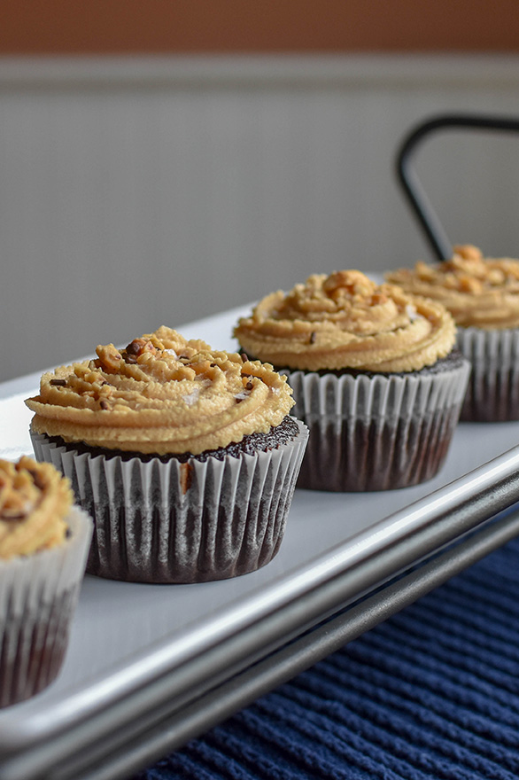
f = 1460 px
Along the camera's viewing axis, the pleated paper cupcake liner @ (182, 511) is 36.9 cm out.
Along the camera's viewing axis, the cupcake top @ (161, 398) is 36.7 cm out.
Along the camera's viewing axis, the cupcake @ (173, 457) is 36.2 cm out.
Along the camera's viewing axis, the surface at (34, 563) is 29.5 cm out.
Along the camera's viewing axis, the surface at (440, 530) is 34.2 cm out.
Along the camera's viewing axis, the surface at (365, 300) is 45.1 cm out.
